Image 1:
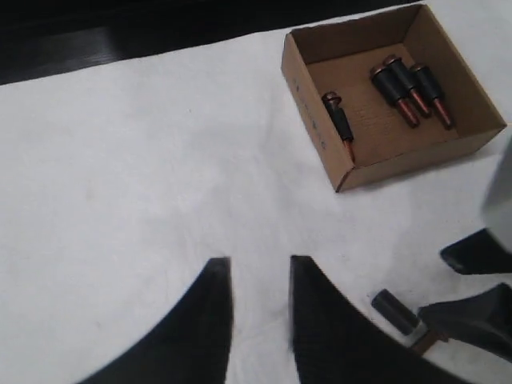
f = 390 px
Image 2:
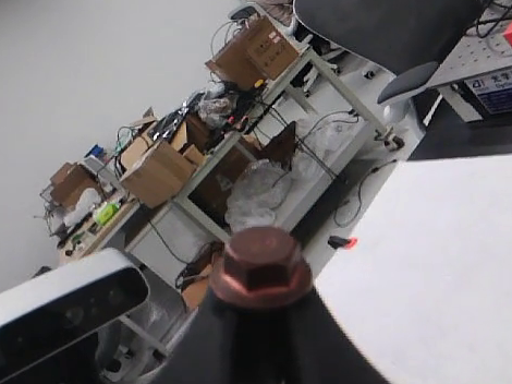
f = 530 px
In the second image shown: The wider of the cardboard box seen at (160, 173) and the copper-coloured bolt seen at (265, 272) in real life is the cardboard box.
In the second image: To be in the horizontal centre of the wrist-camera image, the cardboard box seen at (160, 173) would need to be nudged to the right.
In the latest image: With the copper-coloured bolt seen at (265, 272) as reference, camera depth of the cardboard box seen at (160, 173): farther.
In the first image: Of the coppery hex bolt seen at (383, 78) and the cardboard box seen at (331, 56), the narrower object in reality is the coppery hex bolt.
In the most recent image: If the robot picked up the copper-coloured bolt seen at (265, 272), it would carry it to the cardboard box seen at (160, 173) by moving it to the left in the frame.
